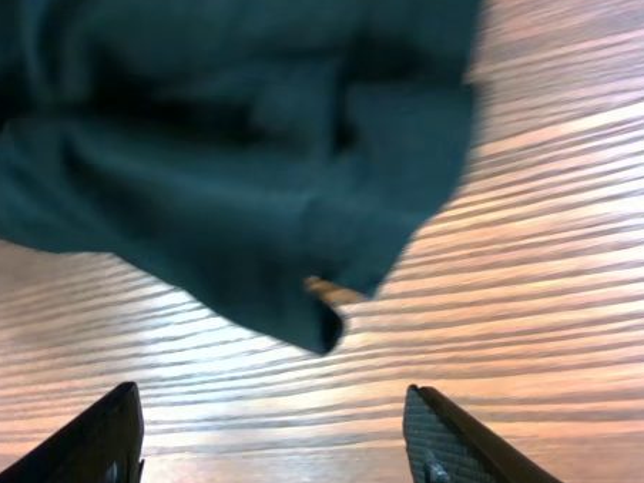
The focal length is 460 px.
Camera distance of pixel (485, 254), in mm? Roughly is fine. 177
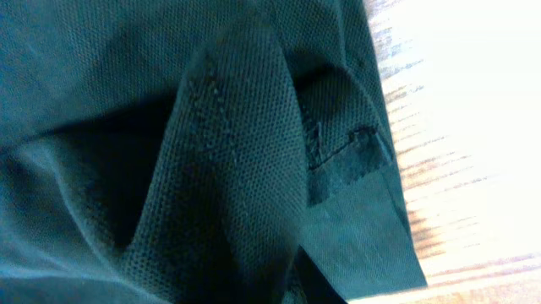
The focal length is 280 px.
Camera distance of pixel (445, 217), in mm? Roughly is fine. 120
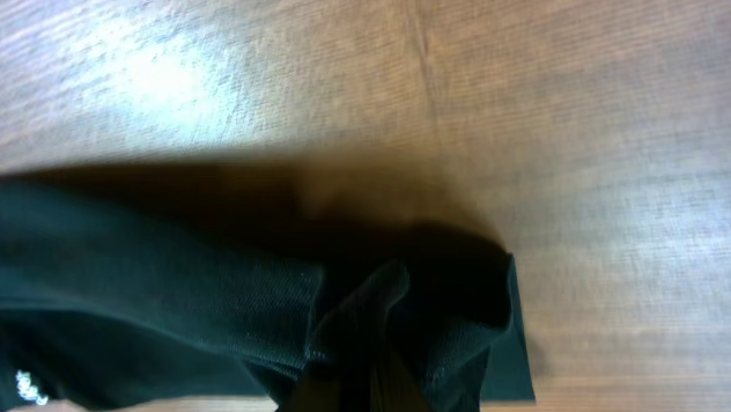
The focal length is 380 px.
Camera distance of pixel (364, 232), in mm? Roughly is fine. 196
